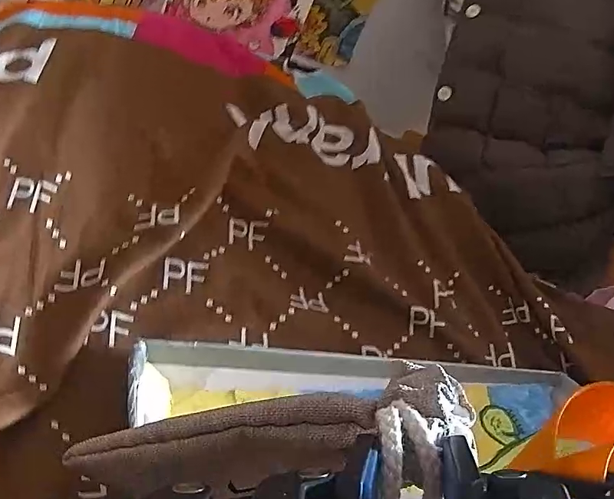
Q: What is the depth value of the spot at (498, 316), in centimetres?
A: 52.9cm.
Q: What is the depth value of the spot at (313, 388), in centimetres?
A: 37.7cm.
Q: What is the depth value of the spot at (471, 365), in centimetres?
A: 45.3cm.
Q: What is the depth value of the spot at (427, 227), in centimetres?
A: 55.5cm.
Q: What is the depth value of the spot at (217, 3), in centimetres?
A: 92.7cm.
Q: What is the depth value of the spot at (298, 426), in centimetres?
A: 16.4cm.
